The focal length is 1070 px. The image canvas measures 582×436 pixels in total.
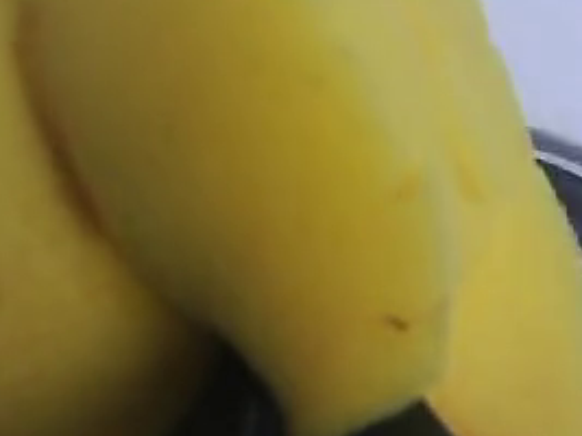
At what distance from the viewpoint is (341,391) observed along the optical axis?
10.0 cm

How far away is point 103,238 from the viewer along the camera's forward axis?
11.2 cm

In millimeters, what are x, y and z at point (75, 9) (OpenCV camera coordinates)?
(-22, -21, 107)

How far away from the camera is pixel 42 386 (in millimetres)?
112

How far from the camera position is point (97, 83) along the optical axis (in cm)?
10.7

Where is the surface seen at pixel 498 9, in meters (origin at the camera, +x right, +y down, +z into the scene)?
(0.068, -0.068, 0.350)

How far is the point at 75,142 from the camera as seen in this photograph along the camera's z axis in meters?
0.110

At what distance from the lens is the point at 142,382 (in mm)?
113

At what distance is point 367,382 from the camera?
0.333 ft

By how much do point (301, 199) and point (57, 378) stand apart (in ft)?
0.105

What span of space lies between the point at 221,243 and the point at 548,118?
25.6 cm

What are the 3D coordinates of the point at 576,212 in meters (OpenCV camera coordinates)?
(0.085, -0.002, 0.322)

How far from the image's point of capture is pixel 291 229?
105 mm

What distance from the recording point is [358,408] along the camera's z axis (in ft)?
0.321
